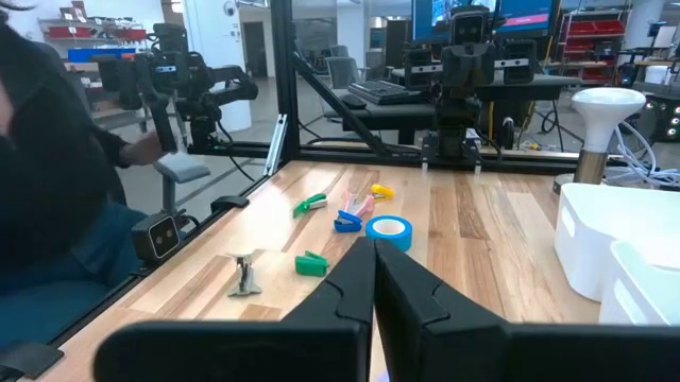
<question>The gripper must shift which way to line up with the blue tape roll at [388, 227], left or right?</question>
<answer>Right.</answer>
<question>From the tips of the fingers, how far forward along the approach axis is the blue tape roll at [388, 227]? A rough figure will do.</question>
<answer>334 millimetres.</answer>
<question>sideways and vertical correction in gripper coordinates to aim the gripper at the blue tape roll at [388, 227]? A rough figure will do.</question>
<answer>54 millimetres to the right, 156 millimetres down.</answer>
